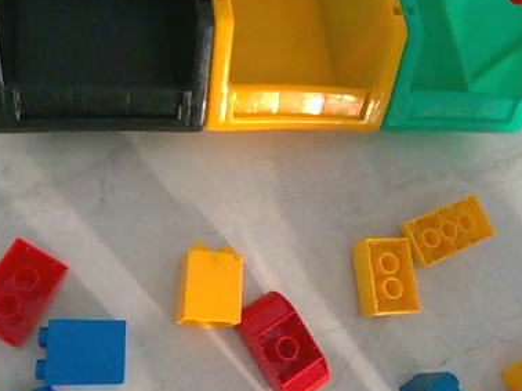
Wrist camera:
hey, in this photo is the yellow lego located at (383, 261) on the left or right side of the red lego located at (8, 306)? right
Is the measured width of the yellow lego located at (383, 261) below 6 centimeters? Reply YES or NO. YES
